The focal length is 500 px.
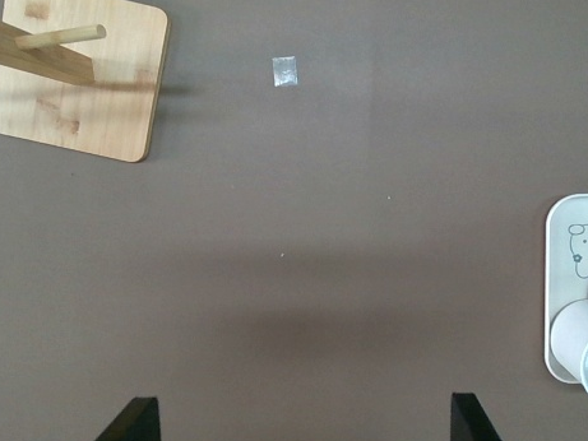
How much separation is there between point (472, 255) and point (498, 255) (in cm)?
2.9

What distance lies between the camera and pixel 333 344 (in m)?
0.554

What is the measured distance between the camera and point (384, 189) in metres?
0.528

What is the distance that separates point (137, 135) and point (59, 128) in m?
0.080

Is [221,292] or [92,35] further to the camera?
[221,292]

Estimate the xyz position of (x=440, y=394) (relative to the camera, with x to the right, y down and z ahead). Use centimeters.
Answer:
(16.9, 20.1, 55.5)

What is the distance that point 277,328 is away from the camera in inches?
21.85

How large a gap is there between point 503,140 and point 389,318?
0.231 meters

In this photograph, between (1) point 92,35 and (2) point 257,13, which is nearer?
(1) point 92,35

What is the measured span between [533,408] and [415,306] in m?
0.191

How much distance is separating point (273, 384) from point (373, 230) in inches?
8.20

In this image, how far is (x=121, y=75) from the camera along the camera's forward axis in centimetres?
51.8

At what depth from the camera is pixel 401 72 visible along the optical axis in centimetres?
51.1

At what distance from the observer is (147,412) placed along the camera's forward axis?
5.68 inches

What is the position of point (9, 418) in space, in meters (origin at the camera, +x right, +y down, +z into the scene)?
(-0.319, 0.224, 0.584)

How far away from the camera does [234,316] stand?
556mm

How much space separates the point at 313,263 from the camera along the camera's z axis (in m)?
0.543

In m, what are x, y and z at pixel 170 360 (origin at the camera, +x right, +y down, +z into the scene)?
(-0.137, 0.156, 0.566)

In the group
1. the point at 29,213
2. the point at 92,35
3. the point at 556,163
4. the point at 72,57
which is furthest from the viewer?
the point at 29,213

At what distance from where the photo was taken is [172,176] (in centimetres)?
53.9

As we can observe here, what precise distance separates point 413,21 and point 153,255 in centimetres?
37.3

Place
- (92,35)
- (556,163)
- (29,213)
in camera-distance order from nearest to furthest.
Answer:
(92,35)
(556,163)
(29,213)
